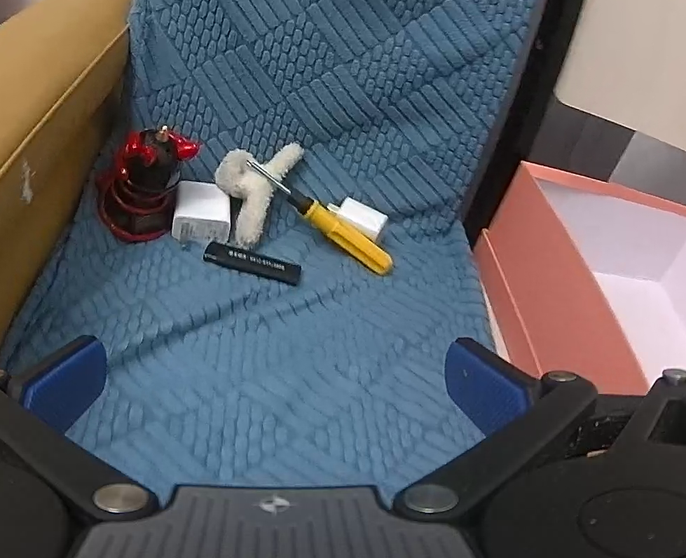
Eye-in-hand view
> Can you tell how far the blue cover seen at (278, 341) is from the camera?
0.39 metres
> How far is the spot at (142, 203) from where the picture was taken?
0.41 metres
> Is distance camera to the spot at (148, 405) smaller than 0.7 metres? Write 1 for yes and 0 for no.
1
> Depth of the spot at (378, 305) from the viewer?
0.45 metres
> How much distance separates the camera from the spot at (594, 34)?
0.41 metres
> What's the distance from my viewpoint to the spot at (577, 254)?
0.38 metres
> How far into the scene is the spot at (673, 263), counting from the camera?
0.59 metres
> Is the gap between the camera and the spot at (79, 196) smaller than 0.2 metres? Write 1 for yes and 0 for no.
0
